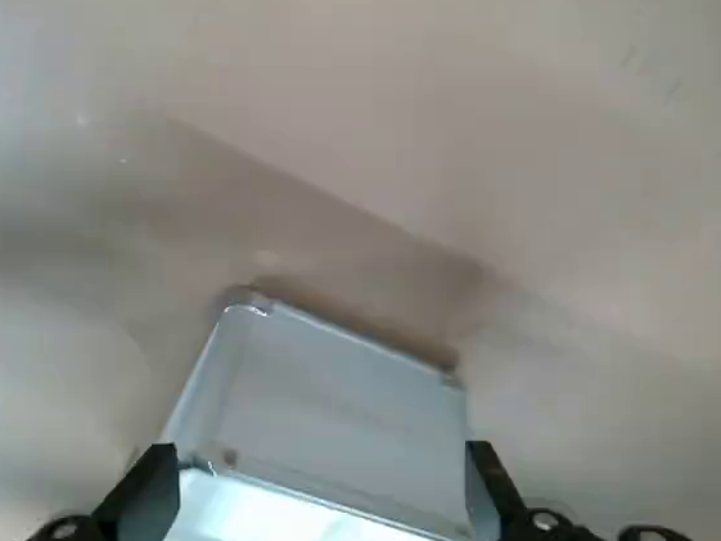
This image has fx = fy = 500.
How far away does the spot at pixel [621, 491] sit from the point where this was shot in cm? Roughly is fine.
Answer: 40 cm
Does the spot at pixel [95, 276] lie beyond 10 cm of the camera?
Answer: yes
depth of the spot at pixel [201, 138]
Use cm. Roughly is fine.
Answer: 24 cm
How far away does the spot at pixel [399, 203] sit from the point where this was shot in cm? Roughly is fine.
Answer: 26 cm
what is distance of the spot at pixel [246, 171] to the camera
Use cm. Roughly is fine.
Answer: 25 cm
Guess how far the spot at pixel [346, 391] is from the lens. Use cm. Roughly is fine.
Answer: 26 cm
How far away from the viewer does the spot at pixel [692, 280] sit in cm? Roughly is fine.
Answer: 28 cm
